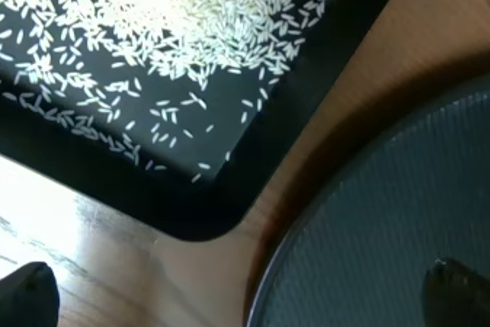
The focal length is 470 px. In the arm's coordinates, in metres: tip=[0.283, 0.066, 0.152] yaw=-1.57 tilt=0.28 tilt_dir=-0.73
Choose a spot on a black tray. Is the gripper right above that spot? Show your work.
Black tray: pixel (188, 207)
Going straight down, the gripper lands at: (182, 107)
Error right in the image ≈ 0.002 m
Error up in the image ≈ -0.051 m
Image right, in the arm's axes = (cos(yaw), sin(yaw)) = (cos(-1.57), sin(-1.57)) = (0.001, -1.000)
Image up, in the arm's axes = (-sin(yaw), cos(yaw)) = (1.000, 0.001)
Move = error right × image right + error up × image up = 0.002 × (0.001, -1.000) + (-0.051) × (1.000, 0.001) = (-0.051, -0.002) m
Goal = tip + move = (0.283, 0.066) + (-0.051, -0.002) = (0.232, 0.064) m
Distance to move = √((-0.051)² + (-0.002)²) = 0.051 m
Lined up (within 0.02 m)? 0.051 ≥ 0.02, so no
